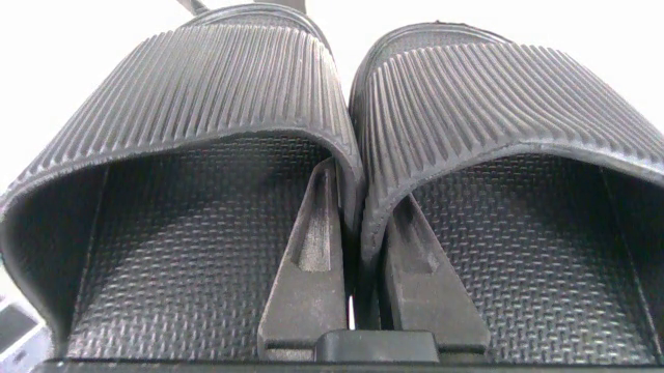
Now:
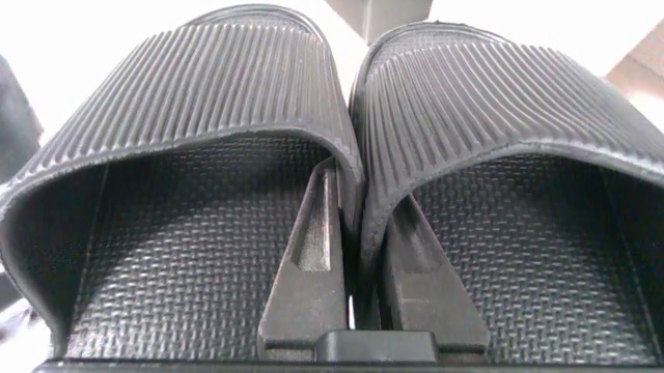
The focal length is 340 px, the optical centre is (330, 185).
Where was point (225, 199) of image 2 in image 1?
moved
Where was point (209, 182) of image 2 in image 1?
moved
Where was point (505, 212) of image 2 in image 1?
moved
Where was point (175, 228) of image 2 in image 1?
moved
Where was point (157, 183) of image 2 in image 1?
moved
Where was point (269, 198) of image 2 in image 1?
moved
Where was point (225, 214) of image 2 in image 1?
moved
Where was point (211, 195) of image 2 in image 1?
moved
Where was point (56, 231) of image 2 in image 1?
on the gripper
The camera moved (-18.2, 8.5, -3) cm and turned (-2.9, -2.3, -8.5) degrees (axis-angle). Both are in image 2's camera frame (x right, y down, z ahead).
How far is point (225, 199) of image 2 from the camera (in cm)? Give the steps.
Same point in image 1: it moved, so can't triangulate
Depth ≈ 11.3 cm
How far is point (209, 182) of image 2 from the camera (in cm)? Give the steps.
Same point in image 1: it moved, so can't triangulate
Depth ≈ 11.5 cm
